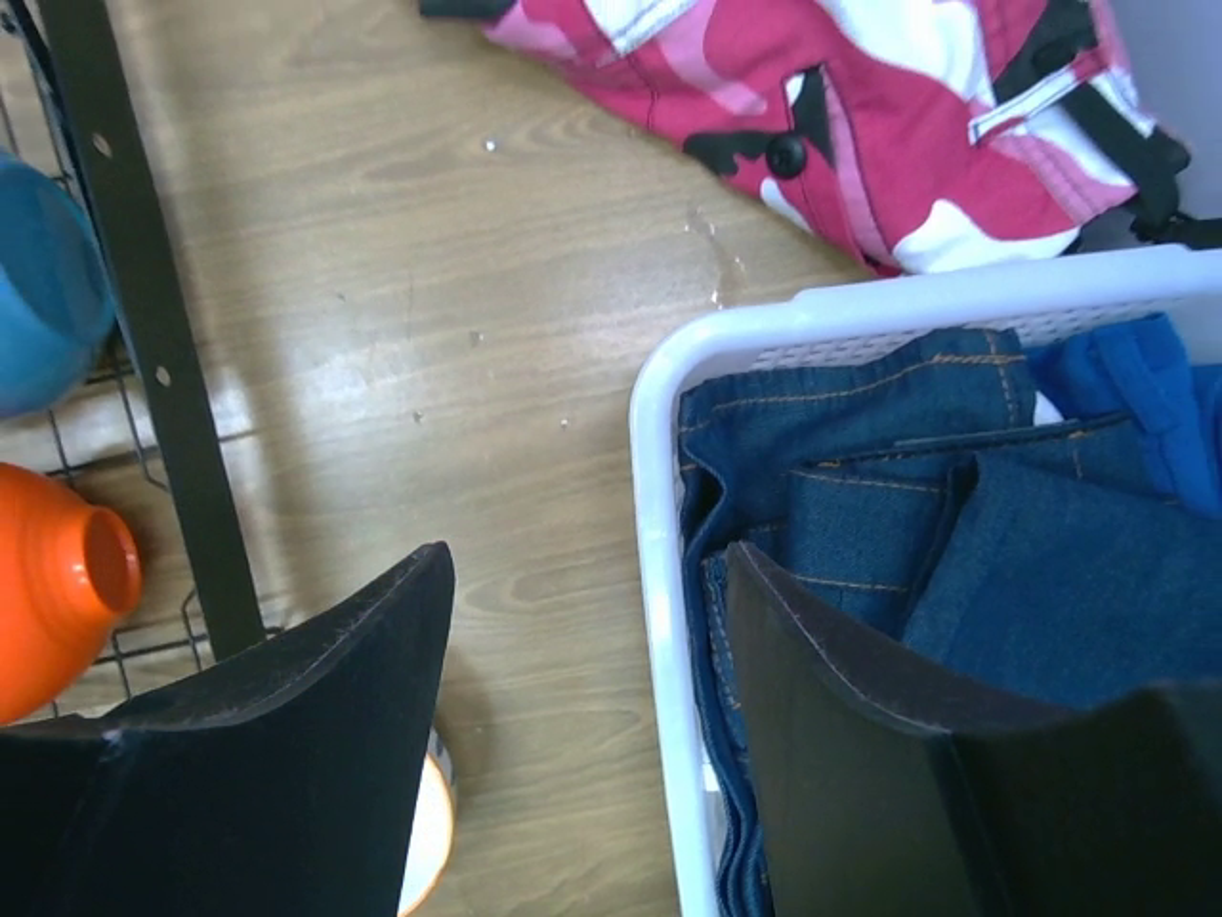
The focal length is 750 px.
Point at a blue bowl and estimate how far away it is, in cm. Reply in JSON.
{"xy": [39, 287], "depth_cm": 28.6}
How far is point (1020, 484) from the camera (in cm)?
24.1
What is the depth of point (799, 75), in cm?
30.6
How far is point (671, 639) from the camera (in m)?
0.266
